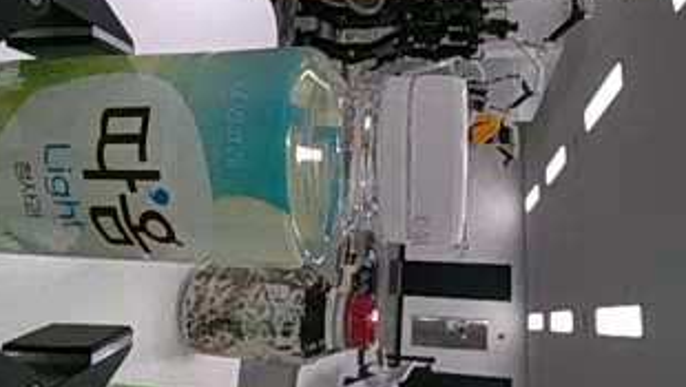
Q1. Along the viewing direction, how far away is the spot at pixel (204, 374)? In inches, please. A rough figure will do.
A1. It's 14 inches away.

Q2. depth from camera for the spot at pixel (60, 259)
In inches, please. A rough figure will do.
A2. The spot at pixel (60, 259) sits about 9 inches away.

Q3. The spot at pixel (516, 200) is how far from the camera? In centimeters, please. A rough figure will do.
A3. Approximately 826 centimeters.

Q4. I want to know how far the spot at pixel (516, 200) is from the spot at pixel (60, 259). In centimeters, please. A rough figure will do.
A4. I'd say 862 centimeters.

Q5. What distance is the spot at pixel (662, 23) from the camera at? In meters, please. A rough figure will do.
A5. Roughly 4.07 meters from the viewpoint.

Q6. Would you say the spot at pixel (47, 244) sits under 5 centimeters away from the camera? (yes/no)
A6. No.

